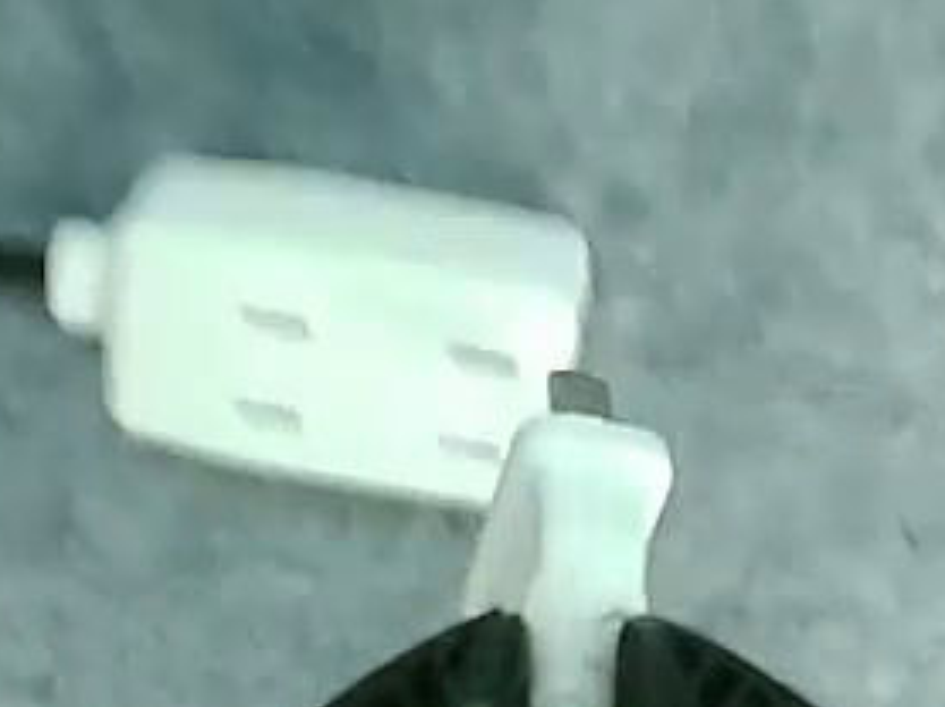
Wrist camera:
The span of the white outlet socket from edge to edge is 3.3cm.
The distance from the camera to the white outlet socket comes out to 16.0cm.
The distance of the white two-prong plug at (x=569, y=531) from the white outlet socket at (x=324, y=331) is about 3.9cm.
